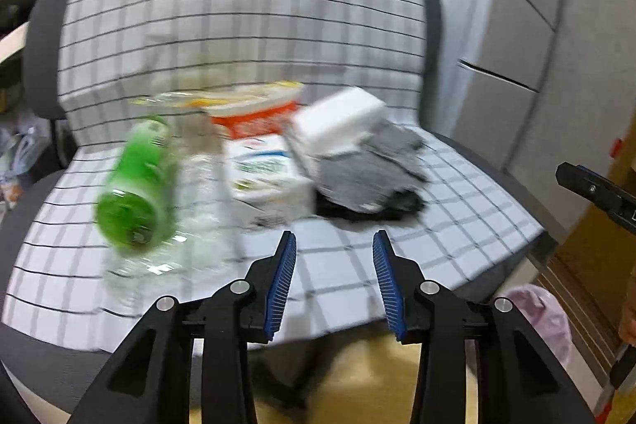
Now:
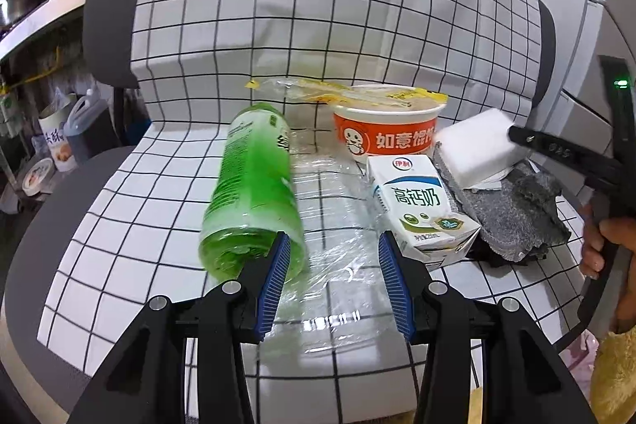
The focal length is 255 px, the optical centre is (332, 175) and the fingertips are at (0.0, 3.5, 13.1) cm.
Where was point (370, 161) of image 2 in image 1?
[229, 146]
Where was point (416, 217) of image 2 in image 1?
[252, 180]
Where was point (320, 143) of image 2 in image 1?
[206, 144]
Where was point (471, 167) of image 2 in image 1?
[318, 136]
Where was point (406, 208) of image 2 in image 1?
[245, 175]
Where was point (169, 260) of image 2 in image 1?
[90, 243]
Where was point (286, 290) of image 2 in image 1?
[155, 248]
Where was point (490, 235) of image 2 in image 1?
[328, 190]
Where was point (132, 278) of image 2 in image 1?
[64, 261]
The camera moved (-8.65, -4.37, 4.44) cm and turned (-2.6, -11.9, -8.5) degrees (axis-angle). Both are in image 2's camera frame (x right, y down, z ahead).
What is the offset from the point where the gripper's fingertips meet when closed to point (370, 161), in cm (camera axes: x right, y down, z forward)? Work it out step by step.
Same point in image 1: (229, 146)
Lens distortion: too large to triangulate
Depth ≈ 22.7 cm
Right of the camera = (x − centre x) × depth / focal length = (370 − 332) × 22.7 / 255 = 3.4 cm
Down from the camera = (y − centre y) × depth / focal length = (161 − 175) × 22.7 / 255 = -1.2 cm
From the fingertips = (right, down, depth) − fingertips = (3.4, -1.2, 22.7) − (0.0, 3.5, 13.1) = (3.4, -4.7, 9.6) cm
Between the fingers? no
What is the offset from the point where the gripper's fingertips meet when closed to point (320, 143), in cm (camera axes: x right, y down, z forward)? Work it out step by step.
Same point in image 1: (206, 144)
Lens distortion: too large to triangulate
Depth ≈ 32.3 cm
Right of the camera = (x − centre x) × depth / focal length = (320 − 332) × 32.3 / 255 = -1.5 cm
Down from the camera = (y − centre y) × depth / focal length = (143 − 175) × 32.3 / 255 = -4.1 cm
From the fingertips = (right, down, depth) − fingertips = (-1.5, -4.1, 32.3) − (0.0, 3.5, 13.1) = (-1.5, -7.6, 19.2) cm
Between the fingers? no
